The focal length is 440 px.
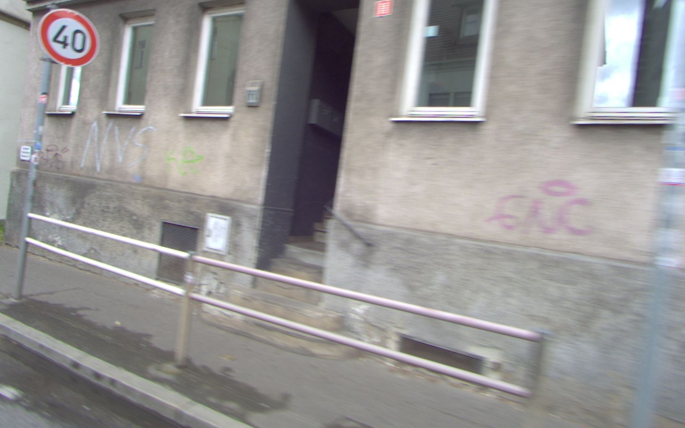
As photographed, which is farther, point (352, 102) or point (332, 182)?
point (332, 182)

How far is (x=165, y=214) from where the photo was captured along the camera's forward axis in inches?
223

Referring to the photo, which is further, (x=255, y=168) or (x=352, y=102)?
(x=255, y=168)

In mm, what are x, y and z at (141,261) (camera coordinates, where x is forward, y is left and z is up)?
(5871, 2756, -622)

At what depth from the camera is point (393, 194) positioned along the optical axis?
4.36 metres

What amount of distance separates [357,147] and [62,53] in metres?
3.42

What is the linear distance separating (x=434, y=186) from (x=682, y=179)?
83.1 inches

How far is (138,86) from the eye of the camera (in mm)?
9079

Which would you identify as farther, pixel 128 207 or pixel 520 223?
pixel 128 207

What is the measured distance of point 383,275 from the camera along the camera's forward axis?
4319 mm

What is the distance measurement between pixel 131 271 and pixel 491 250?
4701 millimetres

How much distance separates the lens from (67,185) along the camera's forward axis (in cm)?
661

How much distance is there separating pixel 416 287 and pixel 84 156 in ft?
18.1

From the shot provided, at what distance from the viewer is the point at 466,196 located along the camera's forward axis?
407cm

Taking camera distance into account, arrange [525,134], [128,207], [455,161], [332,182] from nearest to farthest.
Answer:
[525,134] < [455,161] < [128,207] < [332,182]

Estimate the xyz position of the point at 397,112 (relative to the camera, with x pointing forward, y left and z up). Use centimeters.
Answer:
(447, -55, 97)

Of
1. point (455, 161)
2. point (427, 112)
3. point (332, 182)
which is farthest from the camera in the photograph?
point (332, 182)

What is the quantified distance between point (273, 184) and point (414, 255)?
1.94 meters

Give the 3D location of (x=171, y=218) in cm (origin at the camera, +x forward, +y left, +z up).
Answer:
(561, 223, -6)

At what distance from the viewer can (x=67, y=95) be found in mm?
7716

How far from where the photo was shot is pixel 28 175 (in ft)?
23.6

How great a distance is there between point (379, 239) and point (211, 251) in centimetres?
218

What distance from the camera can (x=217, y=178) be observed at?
540cm
